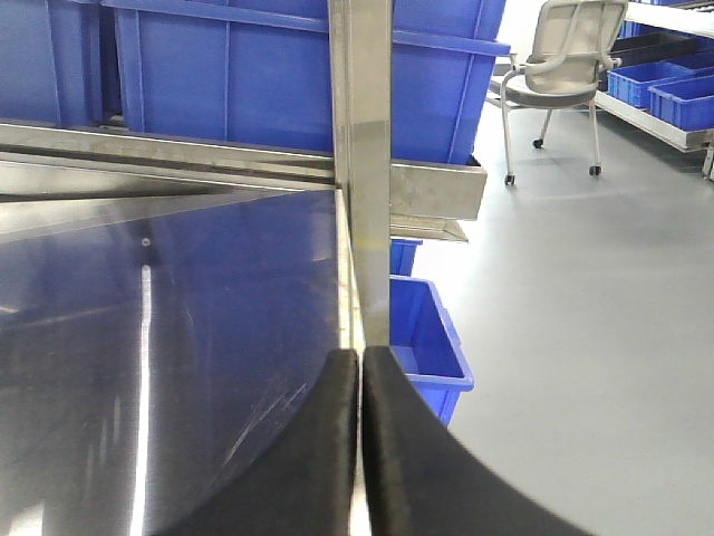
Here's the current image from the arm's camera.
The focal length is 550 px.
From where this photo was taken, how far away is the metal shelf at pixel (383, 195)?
64.3cm
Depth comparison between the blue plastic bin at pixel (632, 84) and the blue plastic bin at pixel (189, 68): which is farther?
the blue plastic bin at pixel (632, 84)
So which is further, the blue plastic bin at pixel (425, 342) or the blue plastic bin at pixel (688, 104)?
the blue plastic bin at pixel (688, 104)
